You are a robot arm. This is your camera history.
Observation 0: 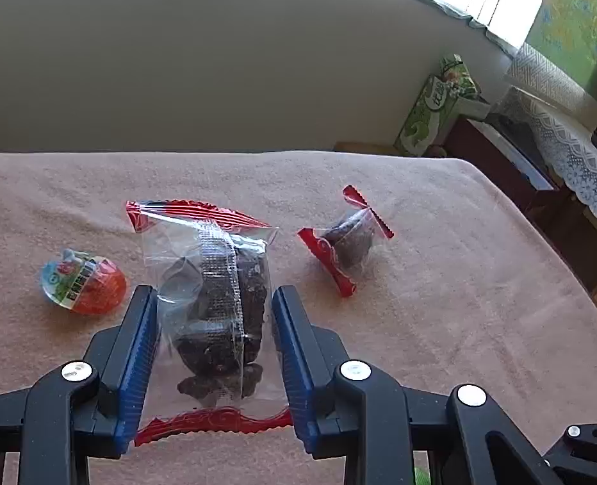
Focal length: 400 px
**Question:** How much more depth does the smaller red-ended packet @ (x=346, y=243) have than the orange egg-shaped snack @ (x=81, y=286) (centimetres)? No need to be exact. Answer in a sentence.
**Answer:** Taking the orange egg-shaped snack @ (x=81, y=286) as the reference, the smaller red-ended packet @ (x=346, y=243) is farther away by 8 centimeters.

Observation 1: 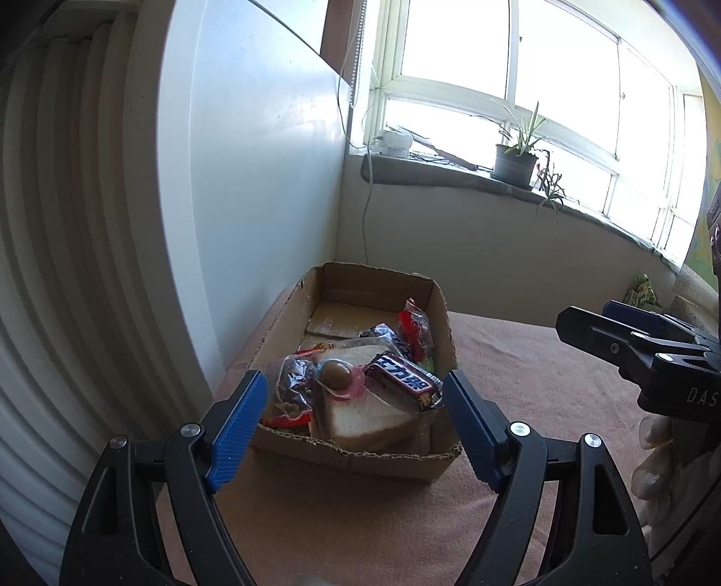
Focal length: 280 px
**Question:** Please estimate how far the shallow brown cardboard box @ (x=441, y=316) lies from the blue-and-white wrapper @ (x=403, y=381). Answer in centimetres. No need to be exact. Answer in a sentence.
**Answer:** Measured point to point, the shallow brown cardboard box @ (x=441, y=316) and the blue-and-white wrapper @ (x=403, y=381) are 13 centimeters apart.

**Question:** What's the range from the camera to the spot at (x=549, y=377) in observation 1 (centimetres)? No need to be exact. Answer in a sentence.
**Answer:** Measured from the camera, the spot at (x=549, y=377) in observation 1 is 30 centimeters away.

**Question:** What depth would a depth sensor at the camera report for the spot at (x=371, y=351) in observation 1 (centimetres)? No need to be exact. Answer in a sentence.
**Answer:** From the lens, the spot at (x=371, y=351) in observation 1 is about 26 centimeters away.

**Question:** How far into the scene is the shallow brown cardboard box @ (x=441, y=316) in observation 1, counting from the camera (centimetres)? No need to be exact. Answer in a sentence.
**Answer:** Looking through the camera, the shallow brown cardboard box @ (x=441, y=316) in observation 1 is about 31 centimeters away.

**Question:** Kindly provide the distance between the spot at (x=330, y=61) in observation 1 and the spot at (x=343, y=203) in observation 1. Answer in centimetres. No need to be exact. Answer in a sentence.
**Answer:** Taking depth into account, the spot at (x=330, y=61) in observation 1 and the spot at (x=343, y=203) in observation 1 are 42 centimeters apart.

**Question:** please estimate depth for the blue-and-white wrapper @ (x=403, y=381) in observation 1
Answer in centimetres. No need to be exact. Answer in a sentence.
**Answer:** By my estimate, the blue-and-white wrapper @ (x=403, y=381) in observation 1 is 21 centimeters from the camera.

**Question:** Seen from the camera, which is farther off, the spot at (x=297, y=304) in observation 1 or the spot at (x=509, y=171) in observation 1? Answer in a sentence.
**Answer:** Comparing the spot at (x=509, y=171) in observation 1 and the spot at (x=297, y=304) in observation 1, the more distant object is the spot at (x=509, y=171) in observation 1.

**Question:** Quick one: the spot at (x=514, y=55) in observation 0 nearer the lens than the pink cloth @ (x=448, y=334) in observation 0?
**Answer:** No

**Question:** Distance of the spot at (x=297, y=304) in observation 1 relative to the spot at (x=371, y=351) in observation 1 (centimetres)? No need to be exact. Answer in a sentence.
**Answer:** The vector from the spot at (x=371, y=351) in observation 1 to the spot at (x=297, y=304) in observation 1 has a length of 11 centimeters.

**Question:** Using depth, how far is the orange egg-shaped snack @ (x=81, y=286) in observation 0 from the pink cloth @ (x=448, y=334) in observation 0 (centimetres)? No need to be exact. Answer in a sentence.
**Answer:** The distance separating the orange egg-shaped snack @ (x=81, y=286) in observation 0 and the pink cloth @ (x=448, y=334) in observation 0 is roughly 25 centimeters.

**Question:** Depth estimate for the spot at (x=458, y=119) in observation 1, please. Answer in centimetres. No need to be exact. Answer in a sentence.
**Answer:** From the lens, the spot at (x=458, y=119) in observation 1 is about 115 centimeters away.

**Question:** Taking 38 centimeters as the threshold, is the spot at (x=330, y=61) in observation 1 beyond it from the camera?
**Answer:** Yes

